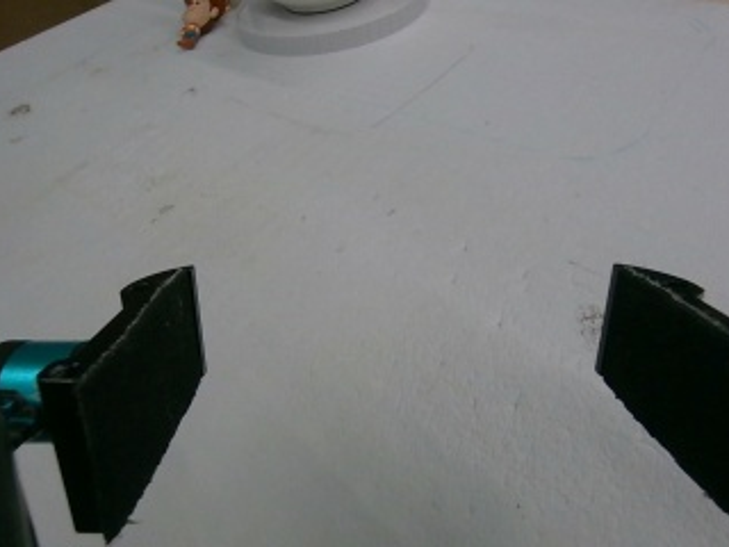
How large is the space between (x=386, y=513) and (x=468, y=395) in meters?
0.047

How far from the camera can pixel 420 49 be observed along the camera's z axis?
356 millimetres

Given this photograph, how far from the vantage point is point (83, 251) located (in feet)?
0.833

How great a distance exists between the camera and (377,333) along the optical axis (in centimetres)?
18.9

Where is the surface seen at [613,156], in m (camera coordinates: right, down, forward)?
(0.120, -0.057, 0.242)

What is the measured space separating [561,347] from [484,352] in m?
0.026

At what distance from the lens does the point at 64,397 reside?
2.39 inches

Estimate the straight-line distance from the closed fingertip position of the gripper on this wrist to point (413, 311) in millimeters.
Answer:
83

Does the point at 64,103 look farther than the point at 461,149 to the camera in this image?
Yes

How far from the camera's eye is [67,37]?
0.511 metres

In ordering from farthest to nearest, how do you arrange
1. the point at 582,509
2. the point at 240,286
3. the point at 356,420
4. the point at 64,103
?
1. the point at 64,103
2. the point at 240,286
3. the point at 356,420
4. the point at 582,509

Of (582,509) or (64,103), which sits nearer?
(582,509)

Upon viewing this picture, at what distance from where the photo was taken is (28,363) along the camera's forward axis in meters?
0.071

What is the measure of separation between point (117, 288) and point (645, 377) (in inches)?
8.59

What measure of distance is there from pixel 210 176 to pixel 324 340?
0.144 metres

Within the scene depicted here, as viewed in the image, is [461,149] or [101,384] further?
[461,149]

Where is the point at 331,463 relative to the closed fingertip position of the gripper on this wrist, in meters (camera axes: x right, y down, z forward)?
(-0.016, 0.054, 0.044)

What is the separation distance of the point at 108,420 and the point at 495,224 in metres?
0.185

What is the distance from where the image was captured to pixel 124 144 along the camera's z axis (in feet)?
1.076

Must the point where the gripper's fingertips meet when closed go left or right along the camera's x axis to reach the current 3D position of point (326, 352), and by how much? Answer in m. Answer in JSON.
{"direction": "left", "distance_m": 0.019}

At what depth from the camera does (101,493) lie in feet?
0.210

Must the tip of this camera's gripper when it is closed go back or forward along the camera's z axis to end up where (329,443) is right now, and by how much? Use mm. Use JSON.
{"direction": "forward", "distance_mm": 49}

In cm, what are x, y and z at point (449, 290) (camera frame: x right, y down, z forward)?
(3.4, 0.7, 19.9)

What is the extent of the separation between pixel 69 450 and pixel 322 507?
0.332 feet

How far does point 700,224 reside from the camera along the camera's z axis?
205 millimetres

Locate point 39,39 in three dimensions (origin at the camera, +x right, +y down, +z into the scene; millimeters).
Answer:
(-353, -254, 522)

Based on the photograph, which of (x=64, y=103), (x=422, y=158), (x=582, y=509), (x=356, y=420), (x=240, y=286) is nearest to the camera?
(x=582, y=509)
